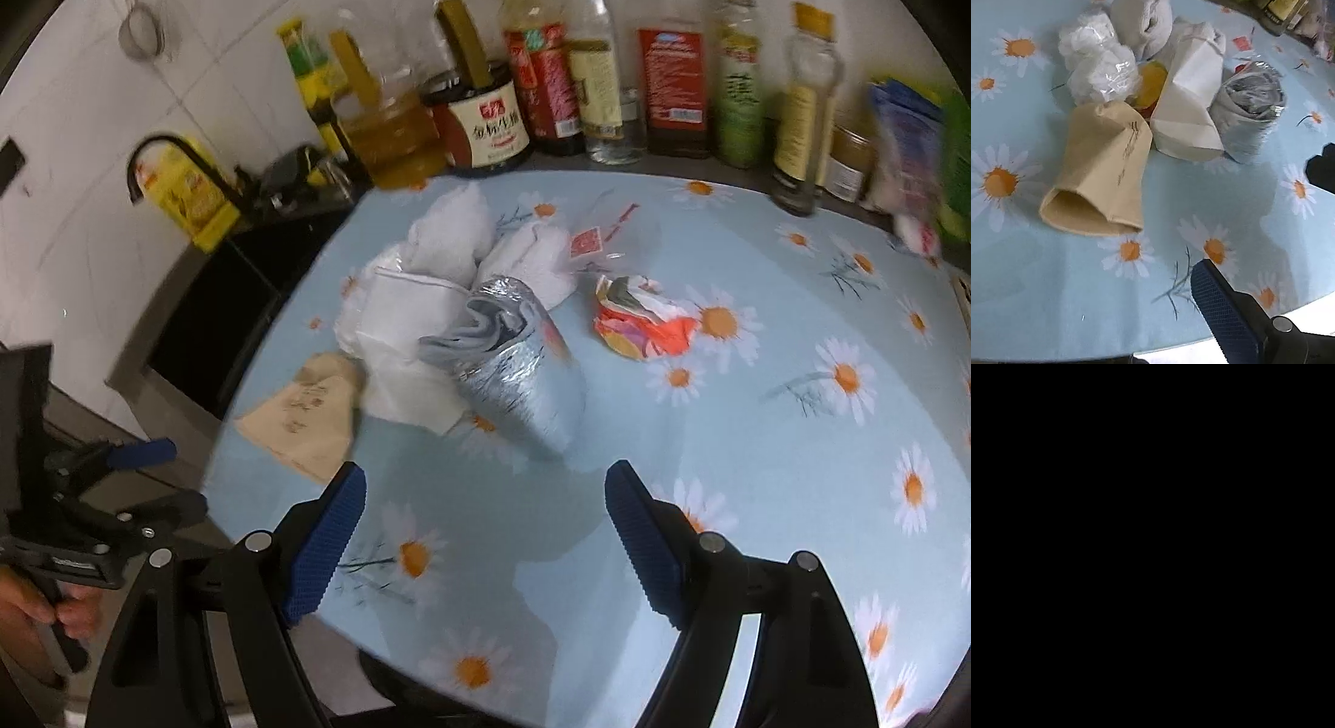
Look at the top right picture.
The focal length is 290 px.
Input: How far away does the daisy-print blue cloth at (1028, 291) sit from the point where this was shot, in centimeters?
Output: 16.6 cm
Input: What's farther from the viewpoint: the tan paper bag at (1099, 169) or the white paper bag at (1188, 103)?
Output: the white paper bag
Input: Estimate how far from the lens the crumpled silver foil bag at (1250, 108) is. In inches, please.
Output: 8.5 in
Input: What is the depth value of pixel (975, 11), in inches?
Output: 8.8 in
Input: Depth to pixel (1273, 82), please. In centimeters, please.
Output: 21.9 cm
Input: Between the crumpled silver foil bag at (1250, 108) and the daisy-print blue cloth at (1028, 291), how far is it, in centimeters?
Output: 20.8 cm
